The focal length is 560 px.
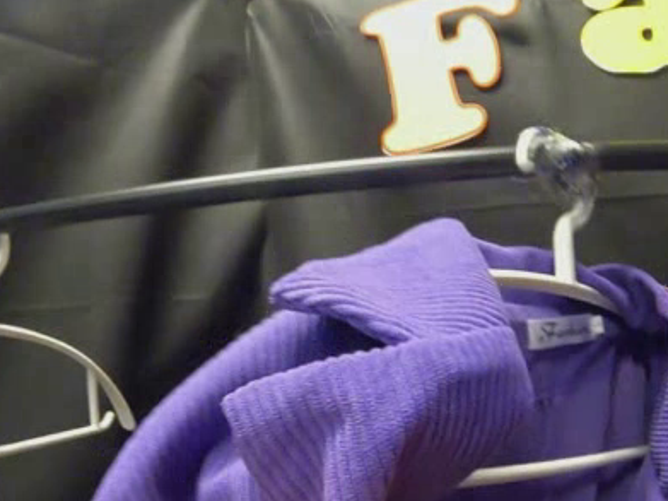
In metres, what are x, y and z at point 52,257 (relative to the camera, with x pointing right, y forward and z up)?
(-0.325, 0.571, -0.005)

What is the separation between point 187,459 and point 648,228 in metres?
0.61

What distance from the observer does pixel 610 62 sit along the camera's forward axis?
2.122 ft

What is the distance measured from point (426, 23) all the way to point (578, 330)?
73.4 centimetres

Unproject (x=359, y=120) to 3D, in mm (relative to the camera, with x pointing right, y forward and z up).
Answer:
(40, 832, 231)

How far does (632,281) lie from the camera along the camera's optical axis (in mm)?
236

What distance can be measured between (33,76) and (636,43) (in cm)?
80.3

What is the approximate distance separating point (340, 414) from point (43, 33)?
0.72 meters

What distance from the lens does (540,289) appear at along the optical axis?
0.772 feet

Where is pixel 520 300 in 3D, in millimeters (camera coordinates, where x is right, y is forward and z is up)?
(85, 239, -25)

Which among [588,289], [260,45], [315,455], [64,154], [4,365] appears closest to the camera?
[315,455]

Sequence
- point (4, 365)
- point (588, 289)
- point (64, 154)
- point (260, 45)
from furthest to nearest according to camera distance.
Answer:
point (260, 45)
point (64, 154)
point (4, 365)
point (588, 289)

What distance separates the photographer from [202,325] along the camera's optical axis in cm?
73.9

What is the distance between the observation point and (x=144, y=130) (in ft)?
2.40

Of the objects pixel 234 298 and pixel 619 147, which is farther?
pixel 234 298

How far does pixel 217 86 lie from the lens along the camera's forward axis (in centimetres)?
88.8

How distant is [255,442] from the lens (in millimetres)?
117

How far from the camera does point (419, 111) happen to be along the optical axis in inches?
30.65

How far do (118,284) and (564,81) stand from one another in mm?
664

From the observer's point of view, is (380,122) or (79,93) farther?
(380,122)

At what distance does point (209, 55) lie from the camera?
2.910ft

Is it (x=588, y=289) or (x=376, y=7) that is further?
(x=376, y=7)

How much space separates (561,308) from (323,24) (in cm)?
86.0
